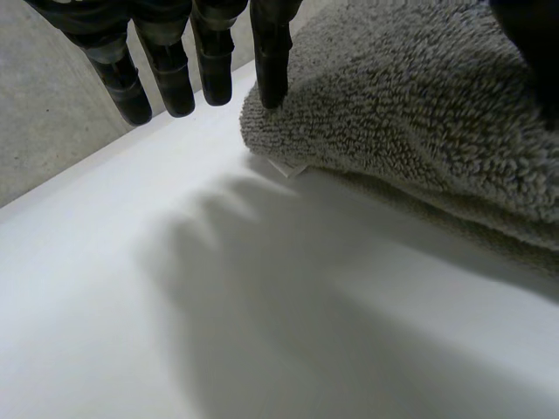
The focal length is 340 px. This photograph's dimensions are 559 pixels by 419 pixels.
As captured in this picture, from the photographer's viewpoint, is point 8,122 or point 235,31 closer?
point 8,122

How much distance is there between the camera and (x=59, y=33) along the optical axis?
51.9 centimetres

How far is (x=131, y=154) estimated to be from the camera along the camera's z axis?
0.518 m

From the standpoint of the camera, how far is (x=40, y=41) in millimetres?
508

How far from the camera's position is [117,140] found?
582 millimetres

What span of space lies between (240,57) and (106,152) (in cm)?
33.6

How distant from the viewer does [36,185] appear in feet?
1.754

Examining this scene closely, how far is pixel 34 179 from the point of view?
1.753ft

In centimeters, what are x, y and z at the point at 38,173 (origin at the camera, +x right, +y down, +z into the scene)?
(-38.1, -6.2, 53.7)

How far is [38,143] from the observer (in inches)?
20.89

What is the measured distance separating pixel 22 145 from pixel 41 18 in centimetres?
19.0

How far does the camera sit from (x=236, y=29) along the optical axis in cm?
69.0

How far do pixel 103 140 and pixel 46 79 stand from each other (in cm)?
11.5

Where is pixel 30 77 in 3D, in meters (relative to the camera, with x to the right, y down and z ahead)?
(-0.374, -0.203, 0.508)

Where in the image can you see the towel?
(418, 113)

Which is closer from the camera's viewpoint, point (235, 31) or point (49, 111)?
point (49, 111)

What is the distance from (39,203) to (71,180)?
55mm
